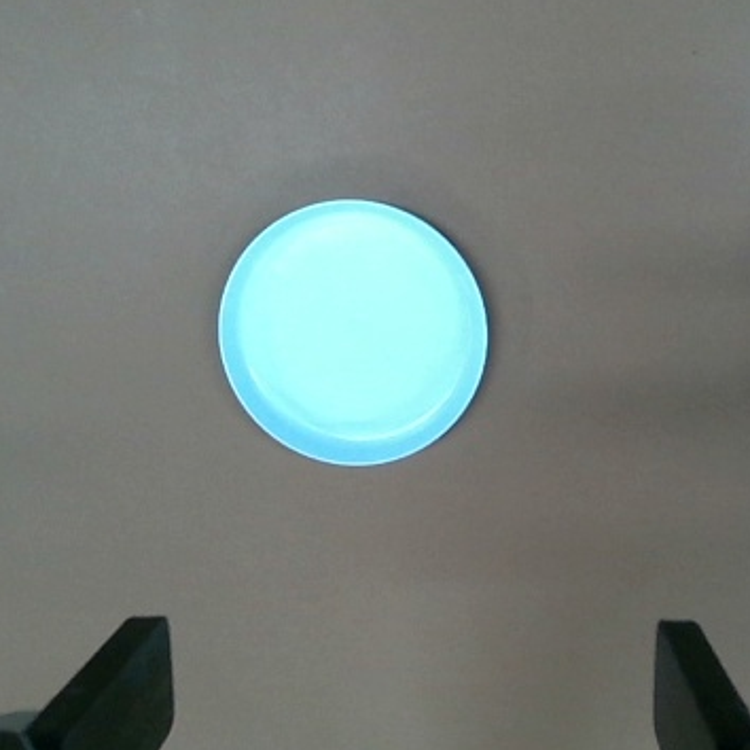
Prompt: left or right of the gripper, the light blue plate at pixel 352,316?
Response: left

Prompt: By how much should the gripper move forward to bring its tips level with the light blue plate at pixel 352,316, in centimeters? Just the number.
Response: 41.9

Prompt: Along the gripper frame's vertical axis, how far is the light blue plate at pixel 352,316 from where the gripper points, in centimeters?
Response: up: 5.4

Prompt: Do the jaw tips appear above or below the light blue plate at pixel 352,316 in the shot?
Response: below

